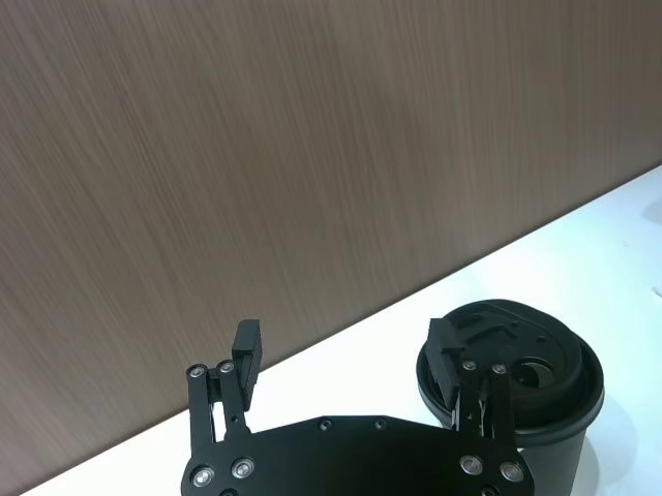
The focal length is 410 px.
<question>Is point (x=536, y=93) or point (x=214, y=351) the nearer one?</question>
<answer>point (x=214, y=351)</answer>
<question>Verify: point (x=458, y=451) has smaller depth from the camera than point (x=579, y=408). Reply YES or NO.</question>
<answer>YES</answer>
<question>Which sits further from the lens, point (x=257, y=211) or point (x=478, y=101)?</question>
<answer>point (x=478, y=101)</answer>
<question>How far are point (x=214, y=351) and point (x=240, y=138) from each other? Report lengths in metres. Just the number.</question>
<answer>0.195</answer>
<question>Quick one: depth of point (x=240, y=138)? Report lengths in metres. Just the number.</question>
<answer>0.331</answer>
